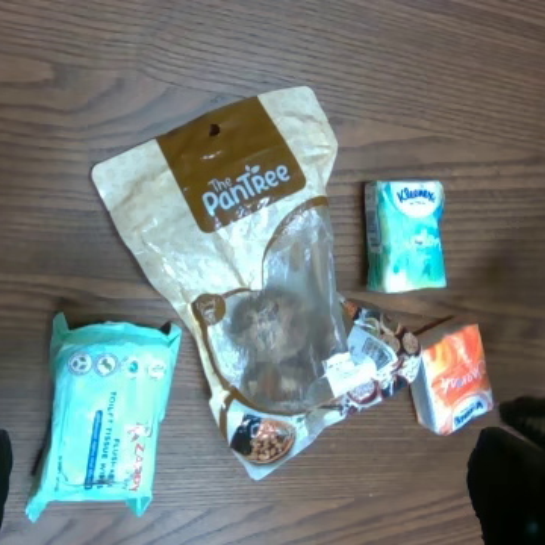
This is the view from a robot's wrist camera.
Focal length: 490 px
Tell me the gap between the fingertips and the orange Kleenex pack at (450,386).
30.7 cm away.
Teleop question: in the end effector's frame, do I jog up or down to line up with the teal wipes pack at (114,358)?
In gripper coordinates, the vertical direction toward the teal wipes pack at (114,358) is down.
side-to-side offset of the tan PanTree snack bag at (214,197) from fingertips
1.2 cm to the left to line up with the tan PanTree snack bag at (214,197).
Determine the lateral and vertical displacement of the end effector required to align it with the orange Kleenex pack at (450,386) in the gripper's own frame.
Aligning the claw with the orange Kleenex pack at (450,386) in the tool frame takes 15.6 cm to the right and 15.8 cm down.
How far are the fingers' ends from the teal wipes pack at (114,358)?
I'd put it at 21.1 cm.
